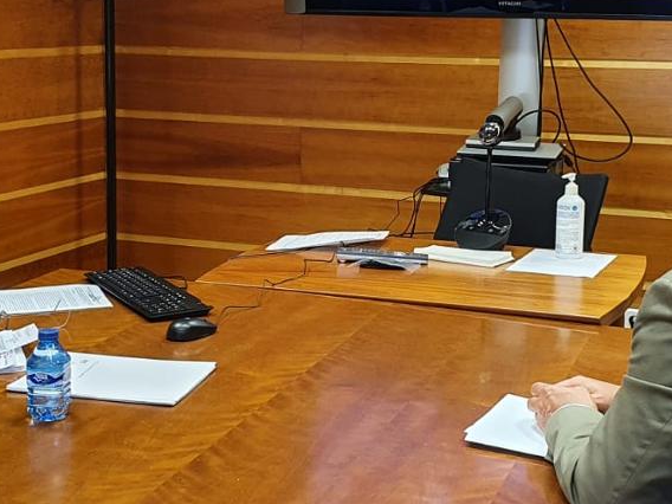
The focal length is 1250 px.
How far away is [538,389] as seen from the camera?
2.03 meters

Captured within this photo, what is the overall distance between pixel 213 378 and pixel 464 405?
17.3 inches

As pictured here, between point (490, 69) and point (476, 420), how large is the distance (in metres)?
2.84

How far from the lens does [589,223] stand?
3444 millimetres

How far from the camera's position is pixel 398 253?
314cm

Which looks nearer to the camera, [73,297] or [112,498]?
[112,498]

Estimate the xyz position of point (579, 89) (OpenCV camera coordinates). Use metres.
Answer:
(0.89, -0.60, 4.61)

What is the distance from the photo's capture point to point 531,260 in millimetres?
3143

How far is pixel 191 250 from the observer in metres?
5.29

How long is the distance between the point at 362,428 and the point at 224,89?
10.8ft

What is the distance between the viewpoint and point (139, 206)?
5.35 meters

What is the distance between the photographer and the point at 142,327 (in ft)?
8.17

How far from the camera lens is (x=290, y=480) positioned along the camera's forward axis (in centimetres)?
178

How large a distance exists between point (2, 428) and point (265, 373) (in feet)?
1.65

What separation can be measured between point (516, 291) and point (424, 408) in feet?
2.69

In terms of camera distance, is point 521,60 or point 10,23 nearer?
point 521,60

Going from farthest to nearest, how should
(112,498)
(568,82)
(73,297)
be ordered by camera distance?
(568,82)
(73,297)
(112,498)

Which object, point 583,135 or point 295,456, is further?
point 583,135

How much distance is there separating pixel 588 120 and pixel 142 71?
186 cm

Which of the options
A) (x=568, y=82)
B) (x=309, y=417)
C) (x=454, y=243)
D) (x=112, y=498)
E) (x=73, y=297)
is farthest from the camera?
(x=568, y=82)

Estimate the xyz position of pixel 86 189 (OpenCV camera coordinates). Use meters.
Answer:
(-1.05, -0.26, 5.23)

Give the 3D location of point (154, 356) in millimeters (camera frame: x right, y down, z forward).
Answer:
(-336, 193, 2305)

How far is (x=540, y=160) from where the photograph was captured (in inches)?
145
